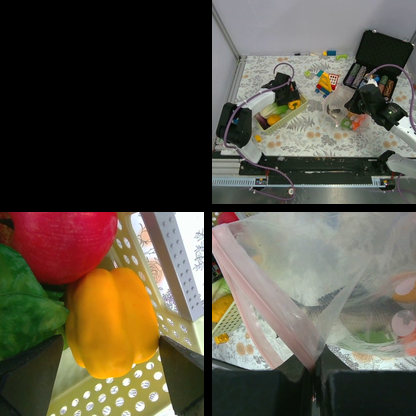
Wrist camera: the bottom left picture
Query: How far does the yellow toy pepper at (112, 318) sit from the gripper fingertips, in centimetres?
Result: Approximately 3.1 cm.
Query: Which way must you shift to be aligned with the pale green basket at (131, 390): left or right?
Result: Right.
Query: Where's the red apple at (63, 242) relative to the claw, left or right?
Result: Left.
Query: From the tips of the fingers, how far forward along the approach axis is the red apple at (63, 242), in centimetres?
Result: Approximately 0.6 cm.
